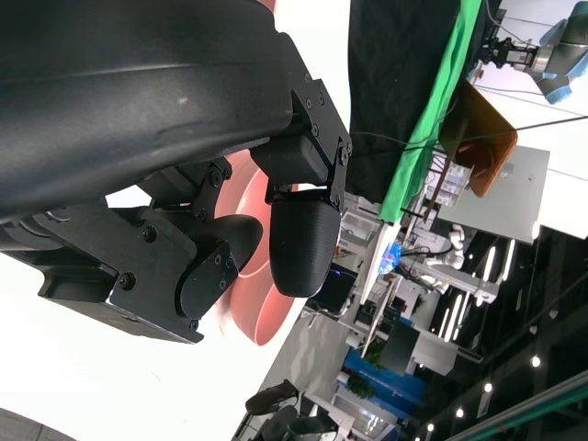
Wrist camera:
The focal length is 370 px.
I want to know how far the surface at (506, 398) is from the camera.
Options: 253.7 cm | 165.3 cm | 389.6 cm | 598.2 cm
389.6 cm

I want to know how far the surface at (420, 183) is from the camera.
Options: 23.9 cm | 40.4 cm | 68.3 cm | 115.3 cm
115.3 cm

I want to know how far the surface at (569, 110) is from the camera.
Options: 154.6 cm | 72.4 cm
154.6 cm

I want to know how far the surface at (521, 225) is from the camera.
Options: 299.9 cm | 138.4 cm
138.4 cm

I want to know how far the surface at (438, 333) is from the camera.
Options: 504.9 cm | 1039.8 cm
504.9 cm

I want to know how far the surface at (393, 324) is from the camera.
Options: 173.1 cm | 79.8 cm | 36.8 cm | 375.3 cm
375.3 cm

